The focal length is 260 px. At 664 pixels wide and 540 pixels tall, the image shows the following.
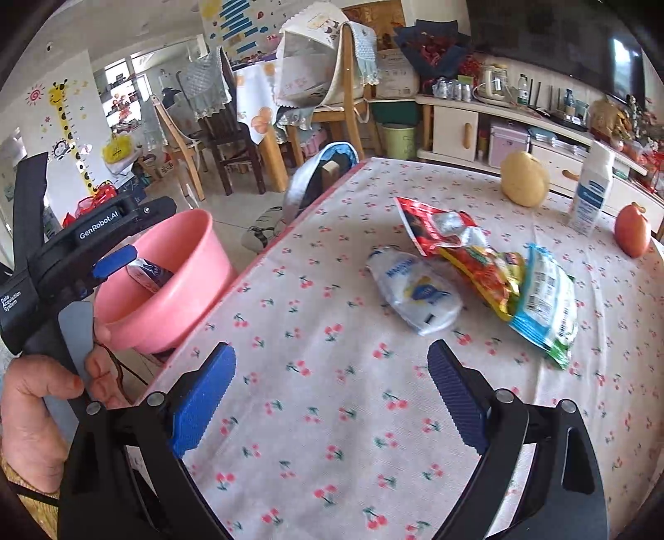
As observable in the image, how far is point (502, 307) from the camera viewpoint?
6.31 inches

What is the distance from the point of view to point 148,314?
188 mm

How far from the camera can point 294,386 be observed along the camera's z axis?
7.14 inches

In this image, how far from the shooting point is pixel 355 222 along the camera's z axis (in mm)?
317

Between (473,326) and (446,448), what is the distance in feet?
0.338

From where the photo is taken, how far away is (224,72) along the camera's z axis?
2.805 ft

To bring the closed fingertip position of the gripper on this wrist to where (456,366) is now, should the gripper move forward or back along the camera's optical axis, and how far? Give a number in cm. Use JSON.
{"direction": "back", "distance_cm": 4.4}

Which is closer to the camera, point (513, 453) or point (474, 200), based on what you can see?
point (513, 453)

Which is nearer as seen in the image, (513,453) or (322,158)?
(513,453)

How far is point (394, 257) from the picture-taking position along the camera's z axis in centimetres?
22.7

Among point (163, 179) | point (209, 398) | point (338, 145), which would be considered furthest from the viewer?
point (163, 179)

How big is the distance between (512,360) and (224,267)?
0.315 metres

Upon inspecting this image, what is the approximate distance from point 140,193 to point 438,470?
3373 mm

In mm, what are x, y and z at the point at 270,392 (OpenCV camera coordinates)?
(-49, 91, 180)

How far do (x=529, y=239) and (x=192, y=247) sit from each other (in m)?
0.465

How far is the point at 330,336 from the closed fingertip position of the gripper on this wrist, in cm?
8.1

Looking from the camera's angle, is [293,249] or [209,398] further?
[293,249]

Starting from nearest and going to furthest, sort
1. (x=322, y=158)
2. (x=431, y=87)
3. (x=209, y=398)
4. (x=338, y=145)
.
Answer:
(x=209, y=398)
(x=322, y=158)
(x=338, y=145)
(x=431, y=87)

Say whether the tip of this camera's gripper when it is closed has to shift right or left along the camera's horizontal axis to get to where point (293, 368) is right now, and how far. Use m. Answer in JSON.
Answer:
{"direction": "left", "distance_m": 0.033}

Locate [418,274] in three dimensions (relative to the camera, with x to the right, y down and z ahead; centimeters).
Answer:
(7.5, 0.0, 21.6)

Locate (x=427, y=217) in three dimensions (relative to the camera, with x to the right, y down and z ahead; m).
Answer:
(0.102, -0.063, 0.261)

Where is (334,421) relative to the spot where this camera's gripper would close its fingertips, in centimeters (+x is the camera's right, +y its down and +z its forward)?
(-0.1, 6.6, 2.9)

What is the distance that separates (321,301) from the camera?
0.775 ft

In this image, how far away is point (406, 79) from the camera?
3.652 feet

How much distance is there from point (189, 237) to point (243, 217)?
3.580 feet

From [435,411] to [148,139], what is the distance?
7.136 feet

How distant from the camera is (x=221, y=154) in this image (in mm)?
1444
